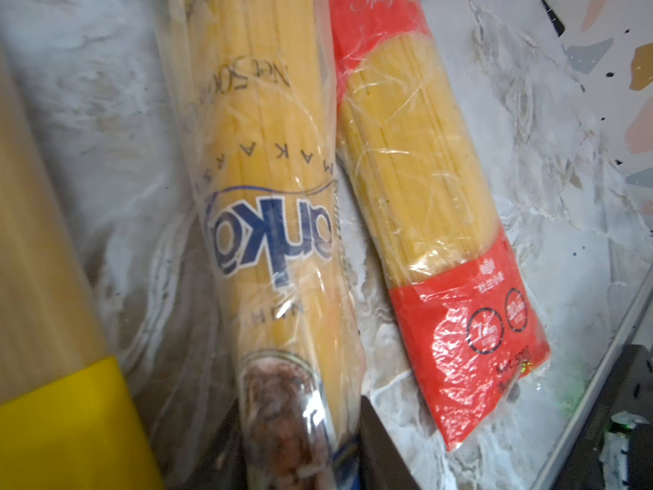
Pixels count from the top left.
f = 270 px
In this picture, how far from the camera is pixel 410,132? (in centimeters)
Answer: 14.2 centimeters, roughly.
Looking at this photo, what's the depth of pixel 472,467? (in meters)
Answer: Roughly 0.151 meters.
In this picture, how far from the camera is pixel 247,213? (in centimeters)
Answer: About 7.1 centimeters from the camera.
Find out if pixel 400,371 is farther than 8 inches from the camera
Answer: No
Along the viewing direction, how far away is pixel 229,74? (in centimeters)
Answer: Around 7.7 centimeters.
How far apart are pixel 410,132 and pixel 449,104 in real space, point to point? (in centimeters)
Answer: Roughly 3.1 centimeters in a straight line.
